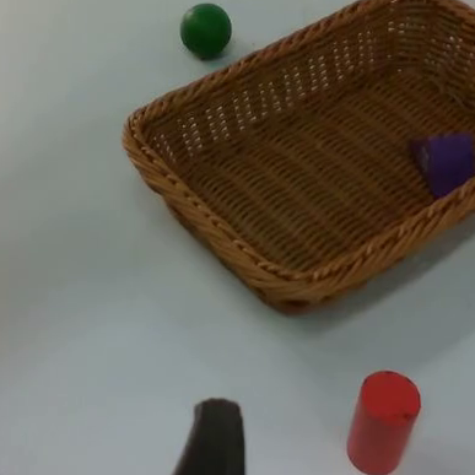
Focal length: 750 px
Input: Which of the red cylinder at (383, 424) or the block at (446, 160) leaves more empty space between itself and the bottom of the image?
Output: the block
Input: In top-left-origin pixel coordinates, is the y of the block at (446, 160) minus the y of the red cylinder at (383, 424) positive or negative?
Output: negative
